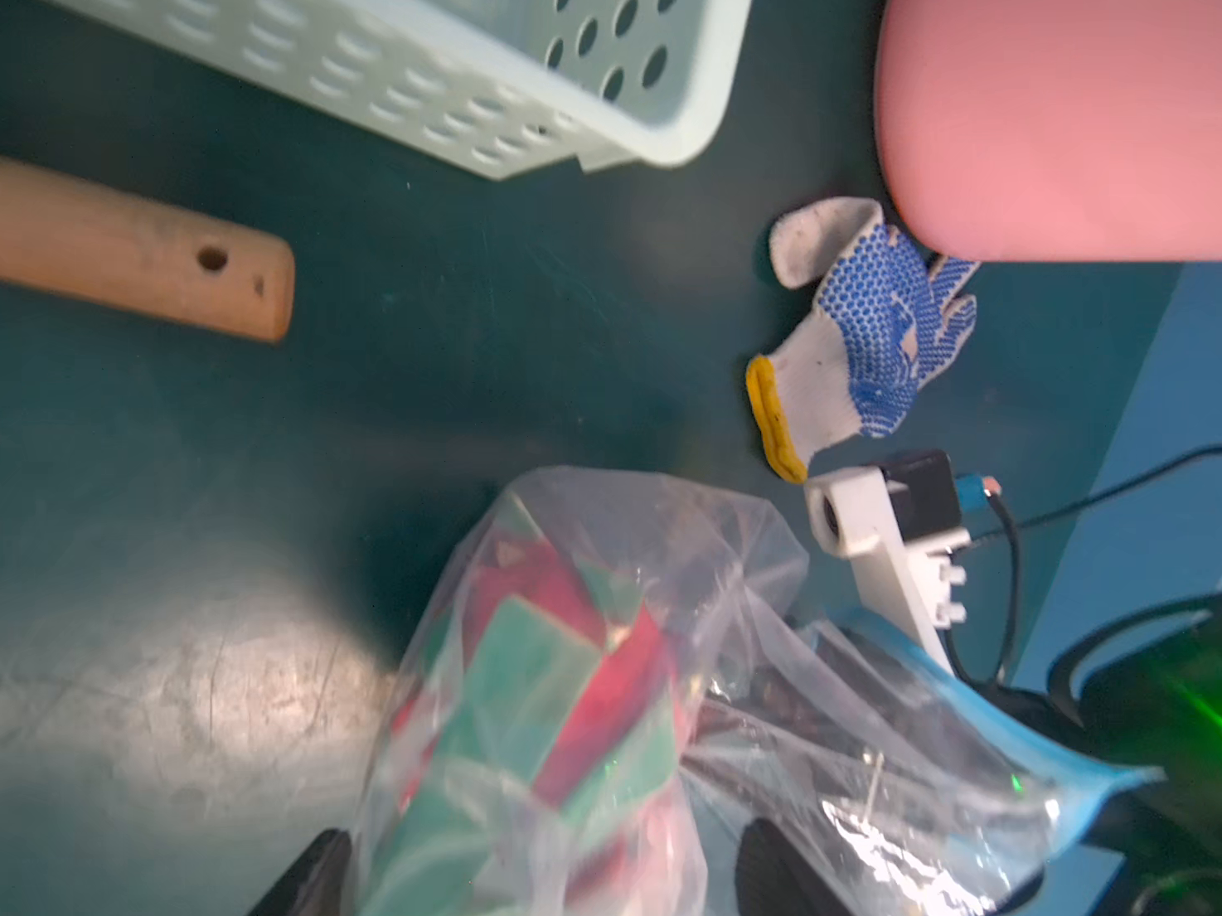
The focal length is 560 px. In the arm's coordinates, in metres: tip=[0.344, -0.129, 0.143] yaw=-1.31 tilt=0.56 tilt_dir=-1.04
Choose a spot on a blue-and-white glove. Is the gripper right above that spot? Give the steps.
Blue-and-white glove: pixel (880, 337)
Spot straight below the gripper: (357, 556)
Error right in the picture: about 0.239 m
Error up in the picture: about 0.067 m
Picture right, in the arm's axes = (cos(yaw), sin(yaw)) = (cos(-1.31), sin(-1.31)) = (0.258, -0.966)
Picture up, in the arm's axes = (-sin(yaw), cos(yaw)) = (0.966, 0.258)
Move = error right * picture right + error up * picture up = 0.239 * (0.258, -0.966) + 0.067 * (0.966, 0.258) = (0.126, -0.214) m
Target = tip + move = (0.344, -0.129) + (0.126, -0.214) = (0.470, -0.343) m
Distance to move = sqrt(0.126^2 + (-0.214)^2) = 0.248 m
Lined up (within 0.02 m)? 0.248 >= 0.02, so no
